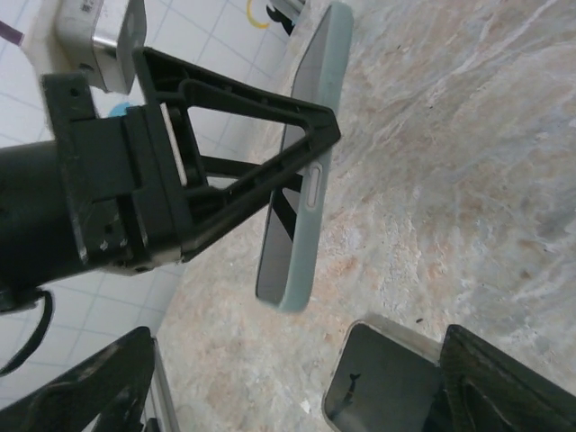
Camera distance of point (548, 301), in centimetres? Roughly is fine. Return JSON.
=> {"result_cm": 17}
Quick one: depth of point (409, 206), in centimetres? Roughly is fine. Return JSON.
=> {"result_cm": 27}
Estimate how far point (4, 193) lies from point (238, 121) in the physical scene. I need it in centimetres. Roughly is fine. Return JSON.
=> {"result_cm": 61}
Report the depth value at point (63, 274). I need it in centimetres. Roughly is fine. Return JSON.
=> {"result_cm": 13}
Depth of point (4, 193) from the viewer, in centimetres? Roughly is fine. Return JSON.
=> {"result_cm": 11}
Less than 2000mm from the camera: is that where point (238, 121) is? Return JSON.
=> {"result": true}
